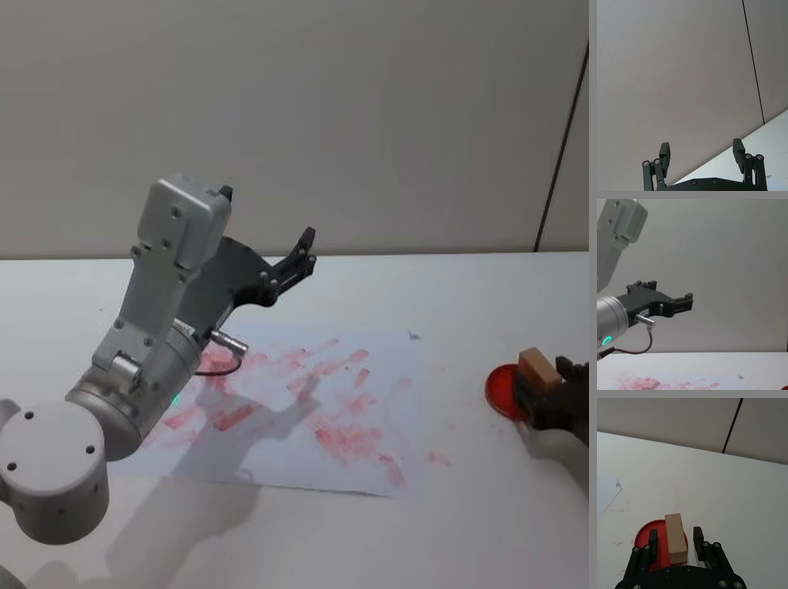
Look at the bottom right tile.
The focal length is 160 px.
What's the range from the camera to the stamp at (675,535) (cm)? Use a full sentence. The camera is separated from the stamp at (675,535) by 16.1 centimeters.
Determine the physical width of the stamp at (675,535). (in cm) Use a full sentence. To grasp the stamp at (675,535), the gripper must open about 1.9 centimeters.
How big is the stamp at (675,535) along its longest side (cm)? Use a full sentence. The longest side of the stamp at (675,535) is approximately 5.0 centimeters.
